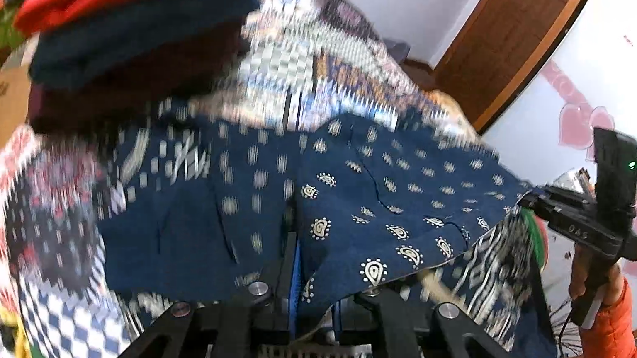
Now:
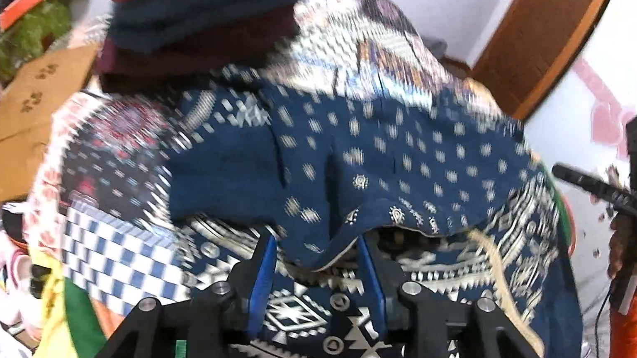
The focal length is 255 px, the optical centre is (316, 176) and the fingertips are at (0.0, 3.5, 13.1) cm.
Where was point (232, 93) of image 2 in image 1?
[169, 134]
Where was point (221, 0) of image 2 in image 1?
[148, 25]
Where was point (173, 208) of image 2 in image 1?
[110, 285]
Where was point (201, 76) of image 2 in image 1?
[140, 109]
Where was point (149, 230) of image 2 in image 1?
[95, 303]
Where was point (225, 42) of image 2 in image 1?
[163, 69]
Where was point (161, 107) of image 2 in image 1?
[97, 152]
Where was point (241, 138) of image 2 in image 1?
[178, 197]
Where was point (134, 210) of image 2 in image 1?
[79, 280]
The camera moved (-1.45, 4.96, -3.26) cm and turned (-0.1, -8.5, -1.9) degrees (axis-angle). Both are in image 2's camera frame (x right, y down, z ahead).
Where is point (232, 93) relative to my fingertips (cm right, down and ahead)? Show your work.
In image 1: (169, 134)
Lens distortion: significant, but it mostly cancels in the depth
Corrected for the turn = (169, 134) rotated by (0.1, 8.5, 1.9) degrees = (217, 133)
Disparity in y = 133 − 93 = 40 px
Pixels from centre = 133 − 176 = -43 px
Depth = (focal length × move down − pixels from centre × move ahead) ÷ disparity = (255 × 4.96 − (-43) × (-3.26)) ÷ 40 = (1264.8 − 140.18) ÷ 40 = 1124.62 ÷ 40 = 28.1 cm
Right of the camera ≈ -10.1 cm
Down from the camera ≈ -9.8 cm
From the fingertips = (right, down, depth) − fingertips = (-10.1, -9.8, 28.1) − (0.0, 3.5, 13.1) = (-10.1, -13.3, 15.0) cm
Between the fingers? no
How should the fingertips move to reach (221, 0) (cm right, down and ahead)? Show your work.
In image 1: (148, 25)
Lens distortion: too large to triangulate
Estimated depth ≈ 20.2 cm
Right of the camera ≈ -9.7 cm
Down from the camera ≈ -18.0 cm
From the fingertips = (right, down, depth) − fingertips = (-9.7, -18.0, 20.2) − (0.0, 3.5, 13.1) = (-9.7, -21.5, 7.1) cm
Between the fingers? no
